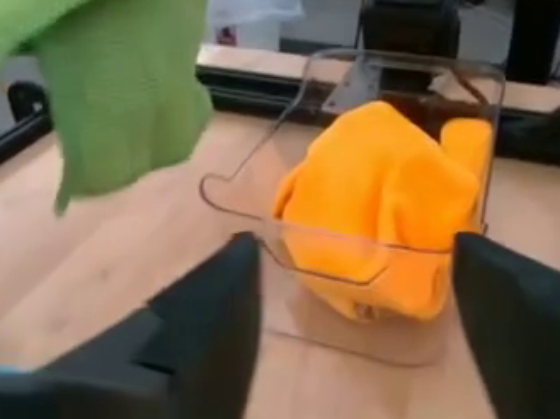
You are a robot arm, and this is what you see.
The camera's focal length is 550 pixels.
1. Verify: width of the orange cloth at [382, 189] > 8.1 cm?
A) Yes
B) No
A
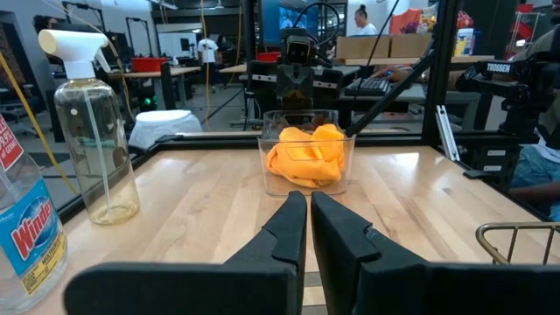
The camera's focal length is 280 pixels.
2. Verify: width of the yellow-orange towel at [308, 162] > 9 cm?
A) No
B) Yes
B
